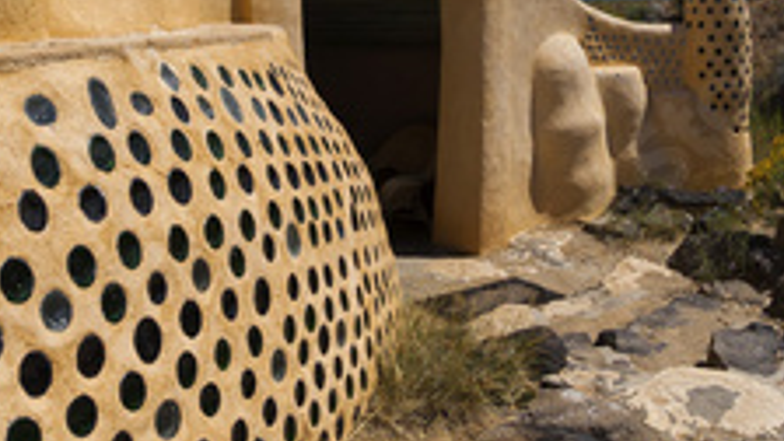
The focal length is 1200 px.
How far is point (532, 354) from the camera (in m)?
5.949
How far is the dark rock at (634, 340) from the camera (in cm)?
679.7
